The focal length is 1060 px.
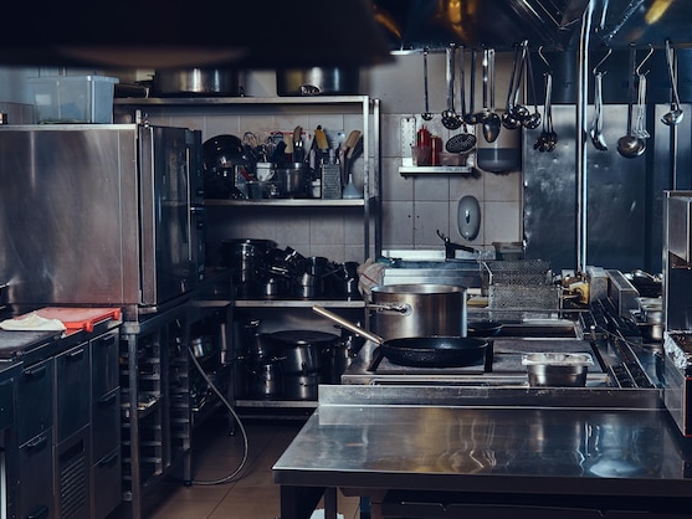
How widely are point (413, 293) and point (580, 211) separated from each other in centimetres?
104

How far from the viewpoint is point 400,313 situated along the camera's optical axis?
307cm

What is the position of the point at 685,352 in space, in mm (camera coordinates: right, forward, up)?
(730, 2285, -199)

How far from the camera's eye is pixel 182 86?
5.65 m

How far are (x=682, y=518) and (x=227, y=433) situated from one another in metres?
3.86

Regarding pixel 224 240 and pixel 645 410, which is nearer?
pixel 645 410

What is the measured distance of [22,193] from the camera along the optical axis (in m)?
4.24

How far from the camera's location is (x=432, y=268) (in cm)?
546

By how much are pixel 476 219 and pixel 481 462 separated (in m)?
4.07

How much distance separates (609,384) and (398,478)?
2.73 feet

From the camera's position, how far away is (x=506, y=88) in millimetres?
6048

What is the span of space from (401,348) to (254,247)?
3.12 meters

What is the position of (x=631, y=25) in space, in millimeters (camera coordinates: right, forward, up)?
(1223, 4544, 1003)

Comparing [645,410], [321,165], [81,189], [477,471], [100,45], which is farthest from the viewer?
[321,165]

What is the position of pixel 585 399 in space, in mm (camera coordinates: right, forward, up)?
(584, 2584, -340)

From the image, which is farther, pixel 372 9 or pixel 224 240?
pixel 224 240

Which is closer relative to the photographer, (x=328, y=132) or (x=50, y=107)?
(x=50, y=107)

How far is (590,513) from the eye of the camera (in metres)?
2.15

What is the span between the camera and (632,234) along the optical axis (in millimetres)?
5766

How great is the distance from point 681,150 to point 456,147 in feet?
4.00

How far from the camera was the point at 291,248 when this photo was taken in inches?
241

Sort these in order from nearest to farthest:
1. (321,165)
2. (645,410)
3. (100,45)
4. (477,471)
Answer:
(100,45), (477,471), (645,410), (321,165)

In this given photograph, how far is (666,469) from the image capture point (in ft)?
6.94
